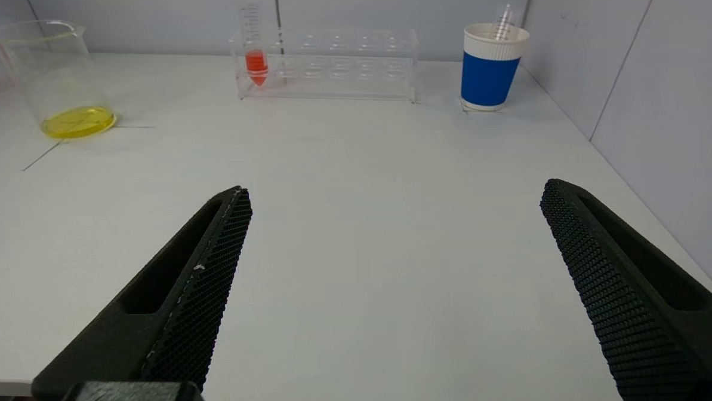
- Guess how far the point at <437, 275> is from the lens. (in millimetres)
- 278 millimeters
- What depth does the camera see the point at <223, 392> at in millimetres?
- 210 millimeters
- How far is the point at <276, 363> from where the picture was taken in millimetres?
- 224 millimeters
